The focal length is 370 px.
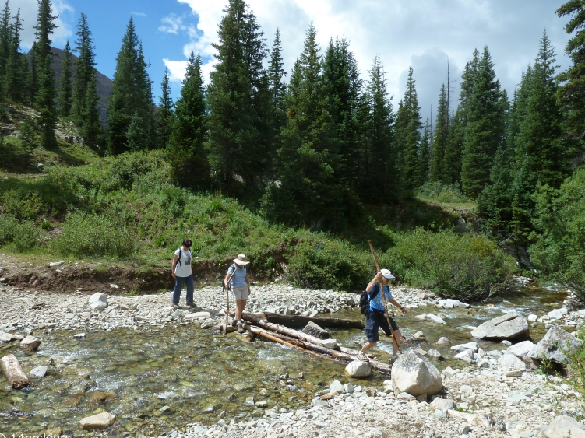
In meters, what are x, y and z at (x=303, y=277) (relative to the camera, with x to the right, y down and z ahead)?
(0.55, 2.96, 18.47)

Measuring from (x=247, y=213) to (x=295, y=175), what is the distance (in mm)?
4431

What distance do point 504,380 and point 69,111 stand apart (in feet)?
204

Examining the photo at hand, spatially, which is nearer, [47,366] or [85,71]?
[47,366]

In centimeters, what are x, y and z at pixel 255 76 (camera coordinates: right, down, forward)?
(-305, -1162, 2982)

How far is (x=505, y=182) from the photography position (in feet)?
110

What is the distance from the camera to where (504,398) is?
21.7 feet

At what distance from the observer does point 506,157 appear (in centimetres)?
4583

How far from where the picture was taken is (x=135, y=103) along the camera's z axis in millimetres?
44260

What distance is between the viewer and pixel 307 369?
8387 millimetres

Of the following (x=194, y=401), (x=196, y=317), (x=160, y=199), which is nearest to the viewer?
(x=194, y=401)

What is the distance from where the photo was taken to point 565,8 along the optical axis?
23186mm

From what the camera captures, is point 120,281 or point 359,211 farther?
point 359,211

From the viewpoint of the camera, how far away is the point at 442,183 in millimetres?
52365

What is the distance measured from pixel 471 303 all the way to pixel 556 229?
511 cm

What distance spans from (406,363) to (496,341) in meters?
5.93

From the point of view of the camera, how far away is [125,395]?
269 inches

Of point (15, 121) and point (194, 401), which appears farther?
point (15, 121)

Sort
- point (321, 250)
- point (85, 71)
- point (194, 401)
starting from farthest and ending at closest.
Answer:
point (85, 71) > point (321, 250) > point (194, 401)

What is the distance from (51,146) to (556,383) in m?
39.6

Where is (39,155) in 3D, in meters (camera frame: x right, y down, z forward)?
(-21.25, -5.36, 30.74)

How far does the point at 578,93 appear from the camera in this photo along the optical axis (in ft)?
77.2

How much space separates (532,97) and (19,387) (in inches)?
1633
